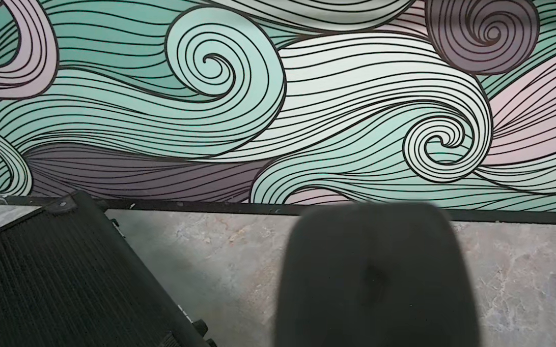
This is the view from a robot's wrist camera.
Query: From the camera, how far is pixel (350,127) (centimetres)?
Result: around 43.9 centimetres
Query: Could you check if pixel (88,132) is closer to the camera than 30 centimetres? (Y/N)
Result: N
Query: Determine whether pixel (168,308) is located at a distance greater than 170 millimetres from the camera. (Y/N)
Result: Y
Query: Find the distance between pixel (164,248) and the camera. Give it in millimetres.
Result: around 487 millimetres
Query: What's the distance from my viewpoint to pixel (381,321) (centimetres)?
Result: around 35.1 centimetres
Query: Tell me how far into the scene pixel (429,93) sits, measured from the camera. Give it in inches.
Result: around 15.0 inches
